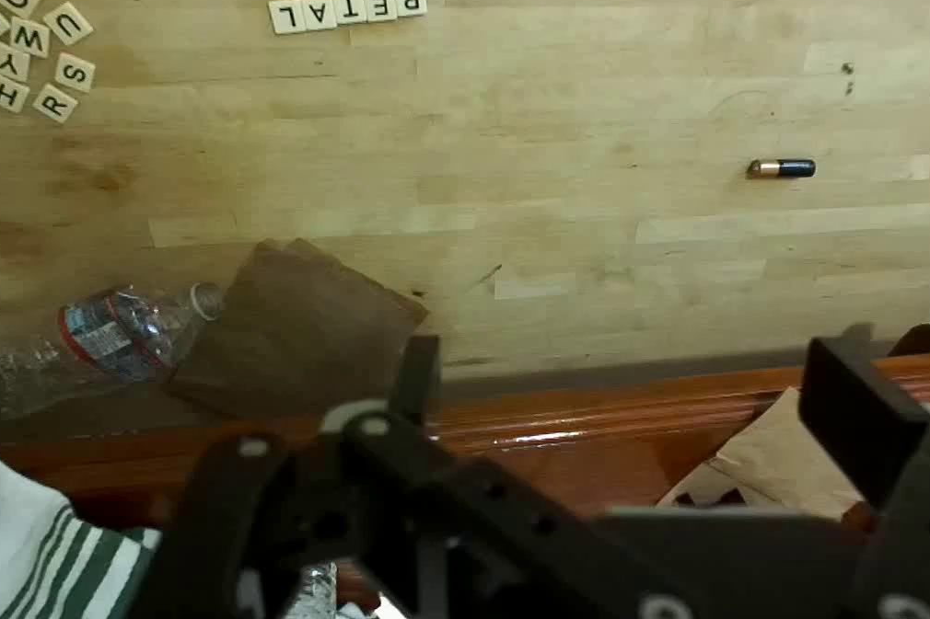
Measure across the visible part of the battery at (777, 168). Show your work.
Physical size ≈ 5.6 cm
Edge pixels: (746, 168), (816, 168)
Size in pixels = 816 - 746 = 70 px
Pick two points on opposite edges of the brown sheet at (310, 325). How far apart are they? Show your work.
Physical size ≈ 13.6 cm
Edge pixels: (263, 415), (343, 264)
Size in pixels = √((343 - 263)² + (415 - 264)²) = 171 px
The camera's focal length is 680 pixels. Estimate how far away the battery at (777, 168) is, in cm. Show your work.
Depth = focal length × physical size / size in pixels = 680 × 5.6 / 70 = 54.4 cm
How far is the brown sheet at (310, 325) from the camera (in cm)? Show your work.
Depth = focal length × physical size / size in pixels = 680 × 13.6 / 171 = 54.1 cm
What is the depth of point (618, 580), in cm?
7.2
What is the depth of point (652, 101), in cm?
48.7
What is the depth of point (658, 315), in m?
0.61
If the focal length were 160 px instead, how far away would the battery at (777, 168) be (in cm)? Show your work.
Depth = focal length × physical size / size in pixels = 160 × 5.6 / 70 = 12.8 cm
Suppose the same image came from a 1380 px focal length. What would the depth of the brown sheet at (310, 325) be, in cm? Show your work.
Depth = focal length × physical size / size in pixels = 1380 × 13.6 / 171 = 109.8 cm
